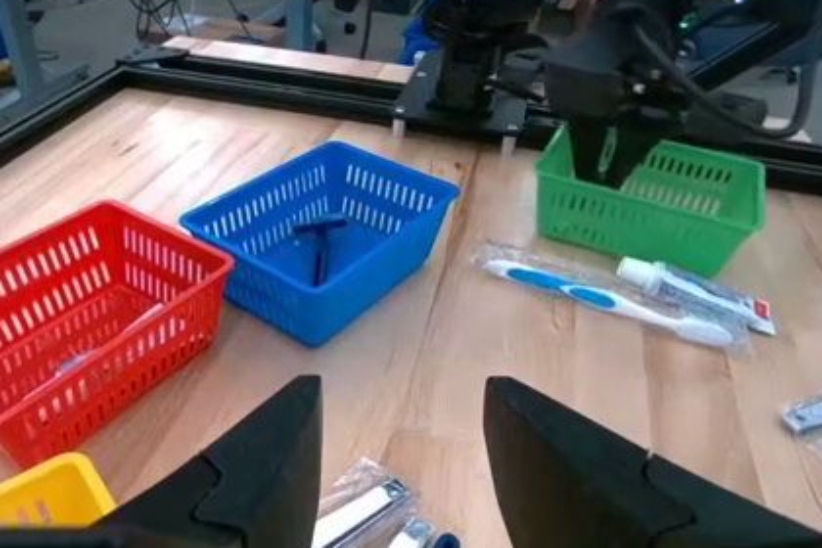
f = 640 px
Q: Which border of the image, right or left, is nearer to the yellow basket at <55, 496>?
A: left
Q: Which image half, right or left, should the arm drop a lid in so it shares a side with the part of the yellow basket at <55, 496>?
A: left
